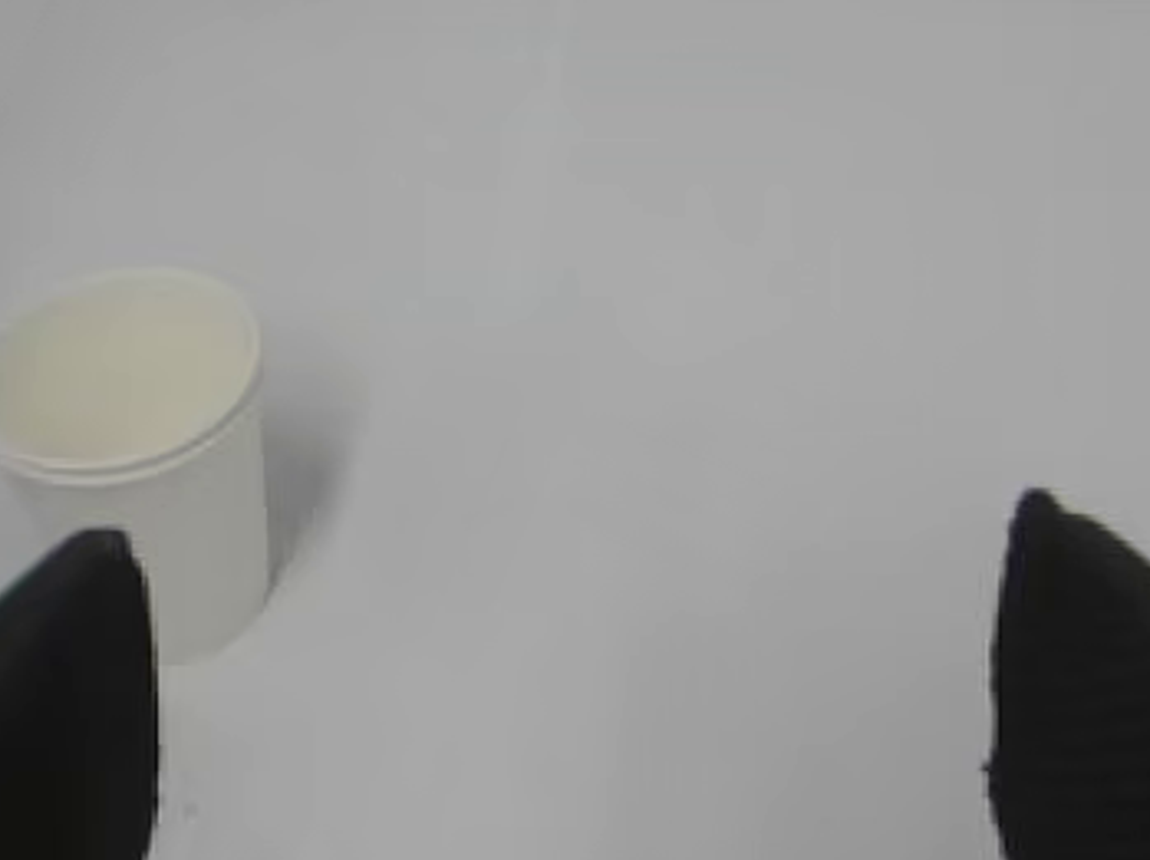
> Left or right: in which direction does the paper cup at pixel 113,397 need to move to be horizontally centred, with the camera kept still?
Right
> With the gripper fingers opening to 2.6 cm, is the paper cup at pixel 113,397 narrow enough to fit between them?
No
